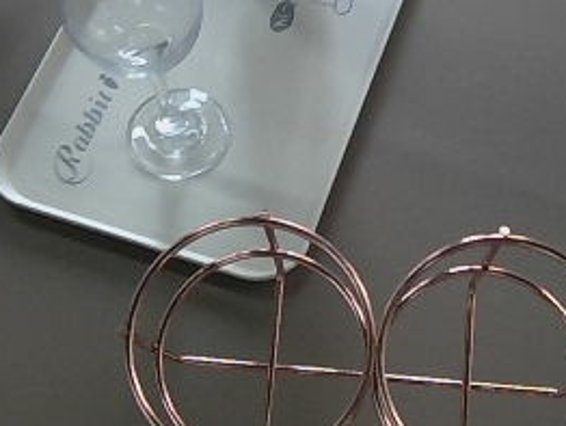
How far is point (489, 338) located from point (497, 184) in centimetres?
10.5

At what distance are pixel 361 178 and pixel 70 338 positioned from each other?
21.0 cm

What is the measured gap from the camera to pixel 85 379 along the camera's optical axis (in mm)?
610

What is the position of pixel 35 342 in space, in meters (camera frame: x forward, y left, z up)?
(0.622, 0.151, -0.079)

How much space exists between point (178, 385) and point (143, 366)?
25 millimetres

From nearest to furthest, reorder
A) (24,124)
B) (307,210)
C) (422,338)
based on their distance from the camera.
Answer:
1. (422,338)
2. (307,210)
3. (24,124)

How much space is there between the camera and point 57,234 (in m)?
0.653

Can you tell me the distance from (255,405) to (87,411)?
10.0 cm

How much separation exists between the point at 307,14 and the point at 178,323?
0.795ft

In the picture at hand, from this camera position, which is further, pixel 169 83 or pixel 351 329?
pixel 169 83

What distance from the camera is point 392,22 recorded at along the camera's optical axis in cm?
69.0

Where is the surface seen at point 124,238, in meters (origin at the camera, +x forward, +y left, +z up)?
(0.645, 0.101, -0.017)

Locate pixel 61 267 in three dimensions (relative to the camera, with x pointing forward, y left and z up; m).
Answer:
(0.643, 0.140, -0.034)

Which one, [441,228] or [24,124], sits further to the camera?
[24,124]

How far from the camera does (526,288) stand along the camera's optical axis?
2.009ft

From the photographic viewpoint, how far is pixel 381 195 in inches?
25.51

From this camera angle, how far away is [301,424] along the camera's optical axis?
0.587 metres

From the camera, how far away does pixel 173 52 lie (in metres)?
0.533

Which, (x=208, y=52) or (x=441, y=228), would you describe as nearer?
(x=441, y=228)

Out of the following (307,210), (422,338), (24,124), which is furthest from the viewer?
(24,124)

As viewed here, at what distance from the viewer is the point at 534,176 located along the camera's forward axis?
2.119ft

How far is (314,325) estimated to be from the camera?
61.3 centimetres

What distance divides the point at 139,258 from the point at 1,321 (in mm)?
92
